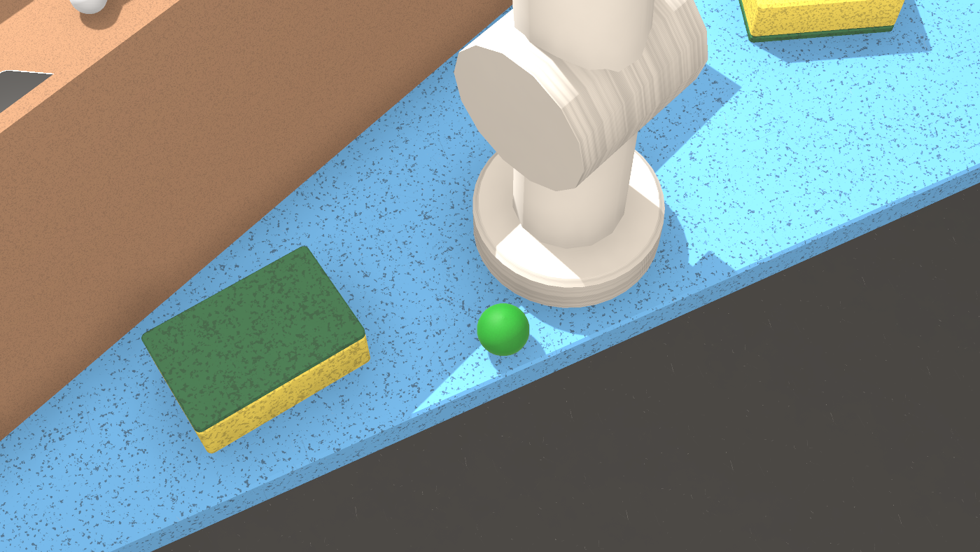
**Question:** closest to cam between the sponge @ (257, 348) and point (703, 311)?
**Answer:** sponge @ (257, 348)

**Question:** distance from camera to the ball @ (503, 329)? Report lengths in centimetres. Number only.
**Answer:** 74.8

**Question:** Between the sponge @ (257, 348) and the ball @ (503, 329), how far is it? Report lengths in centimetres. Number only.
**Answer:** 14.8

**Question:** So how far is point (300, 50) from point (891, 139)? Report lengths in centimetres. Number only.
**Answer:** 41.2

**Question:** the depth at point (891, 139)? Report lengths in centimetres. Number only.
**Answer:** 85.4

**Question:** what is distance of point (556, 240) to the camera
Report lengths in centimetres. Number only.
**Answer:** 76.7

